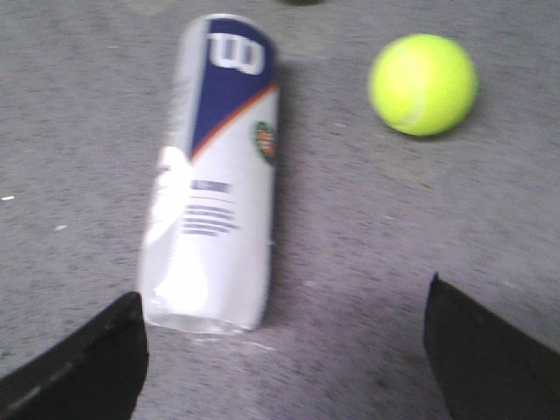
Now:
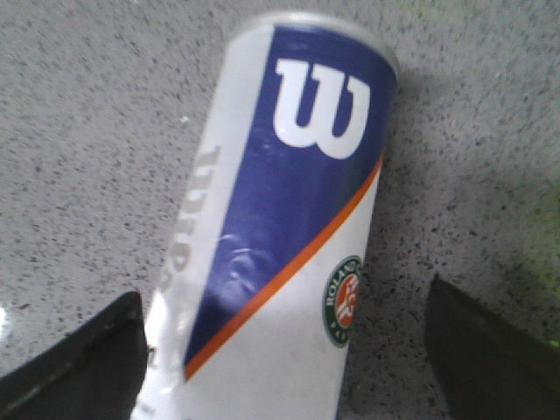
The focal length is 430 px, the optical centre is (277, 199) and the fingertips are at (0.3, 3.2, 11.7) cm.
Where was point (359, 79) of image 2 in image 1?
[255, 41]
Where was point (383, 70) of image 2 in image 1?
[267, 39]
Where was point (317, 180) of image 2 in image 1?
[239, 80]
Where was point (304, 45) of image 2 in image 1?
[224, 26]
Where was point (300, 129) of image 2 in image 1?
[227, 60]
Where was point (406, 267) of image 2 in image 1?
[303, 156]
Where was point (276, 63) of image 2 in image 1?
[210, 34]
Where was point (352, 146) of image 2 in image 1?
[255, 70]
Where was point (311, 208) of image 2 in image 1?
[237, 91]
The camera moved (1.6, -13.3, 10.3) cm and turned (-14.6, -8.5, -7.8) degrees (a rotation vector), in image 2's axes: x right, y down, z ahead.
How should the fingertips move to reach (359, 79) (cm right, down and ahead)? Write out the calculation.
Same point in image 1: (255, 41)
Lens distortion: small
With the camera's turn undone = (255, 41) rotated by (14.6, 8.5, 7.8) degrees = (354, -98)
Shift in y = -98 − 79 = -177 px
Pixels from centre = -98 − 199 = -297 px
Depth = (focal length × move down − pixels from centre × move ahead) ÷ shift = (430 × (-13.3) − (-297) × 10.3) ÷ (-177) = (-5719 − (-3059.1)) ÷ (-177) = -2659.9 ÷ (-177) = 15.0 cm
Right of the camera = (x − centre x) × depth ÷ focal length = (359 − 277) × 15.0 ÷ 430 = 2.9 cm
Down from the camera = (y − centre y) × depth ÷ focal length = (79 − 199) × 15.0 ÷ 430 = -4.2 cm
Offset = (right, down, depth) − fingertips = (2.9, -4.2, 15.0) − (0.3, 3.2, 11.7) = (2.6, -7.4, 3.3) cm
Between the fingers? no
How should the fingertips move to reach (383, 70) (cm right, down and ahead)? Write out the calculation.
Same point in image 1: (267, 39)
Lens distortion: small
With the camera's turn undone = (267, 39) rotated by (14.6, 8.5, 7.8) degrees = (368, -100)
Shift in y = -100 − 70 = -170 px
Pixels from centre = -100 − 199 = -299 px
Depth = (focal length × move down − pixels from centre × move ahead) ÷ shift = (430 × (-13.3) − (-299) × 10.3) ÷ (-170) = (-5719 − (-3079.7)) ÷ (-170) = -2639.3 ÷ (-170) = 15.5 cm
Right of the camera = (x − centre x) × depth ÷ focal length = (383 − 277) × 15.5 ÷ 430 = 3.8 cm
Down from the camera = (y − centre y) × depth ÷ focal length = (70 − 199) × 15.5 ÷ 430 = -4.7 cm
Offset = (right, down, depth) − fingertips = (3.8, -4.7, 15.5) − (0.3, 3.2, 11.7) = (3.5, -7.9, 3.8) cm
Between the fingers? no
